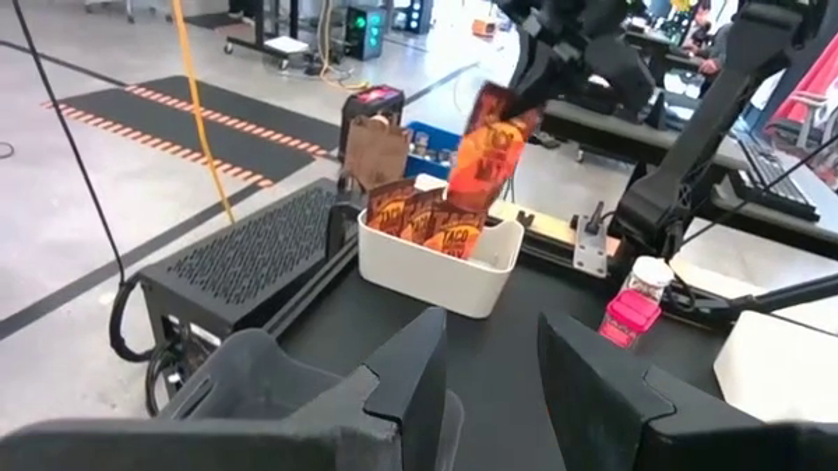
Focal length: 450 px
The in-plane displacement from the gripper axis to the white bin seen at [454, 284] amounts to 0.7 cm left and 15.9 cm down.
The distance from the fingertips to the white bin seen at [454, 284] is 42.7 cm.
